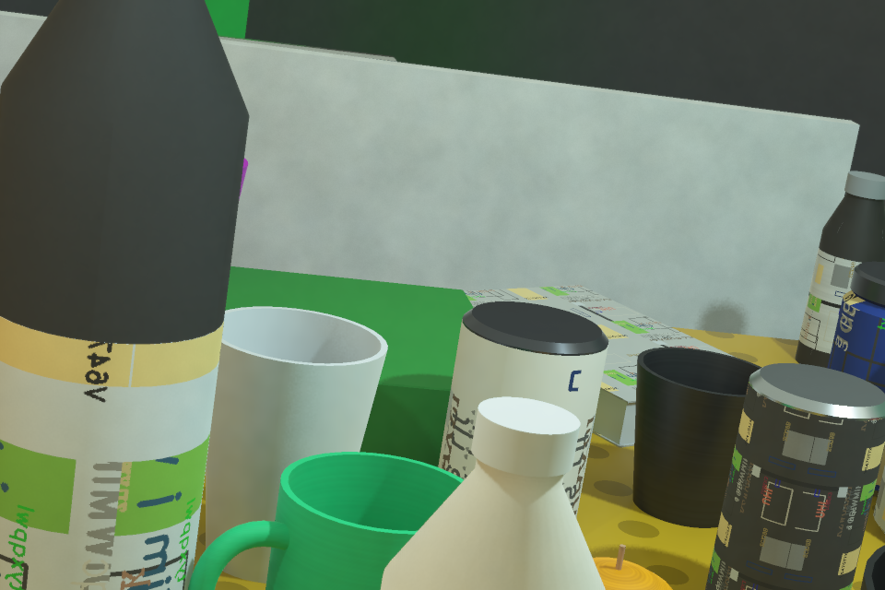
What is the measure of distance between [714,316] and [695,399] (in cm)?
61.8

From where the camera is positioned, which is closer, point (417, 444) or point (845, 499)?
point (845, 499)

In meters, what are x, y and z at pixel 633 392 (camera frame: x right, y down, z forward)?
(0.115, 0.058, 1.079)

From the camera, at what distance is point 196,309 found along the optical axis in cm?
64.0

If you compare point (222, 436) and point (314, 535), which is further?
point (222, 436)

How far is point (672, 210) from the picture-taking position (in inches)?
59.43

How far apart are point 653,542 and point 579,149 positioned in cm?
60.1

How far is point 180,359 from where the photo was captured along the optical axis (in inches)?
25.23

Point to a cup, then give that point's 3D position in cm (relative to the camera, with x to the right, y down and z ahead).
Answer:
(282, 410), at (-7.0, 5.0, 78.5)

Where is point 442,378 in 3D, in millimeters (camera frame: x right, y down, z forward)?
(0, 45, 965)

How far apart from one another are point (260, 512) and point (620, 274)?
760mm

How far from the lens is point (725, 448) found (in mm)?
945

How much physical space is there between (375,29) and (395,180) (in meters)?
2.684

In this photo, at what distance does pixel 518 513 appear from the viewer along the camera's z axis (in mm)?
513

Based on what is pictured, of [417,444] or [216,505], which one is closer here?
[216,505]

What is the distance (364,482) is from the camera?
29.62 inches

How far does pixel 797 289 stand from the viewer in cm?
154.7

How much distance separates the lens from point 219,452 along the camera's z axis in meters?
0.807
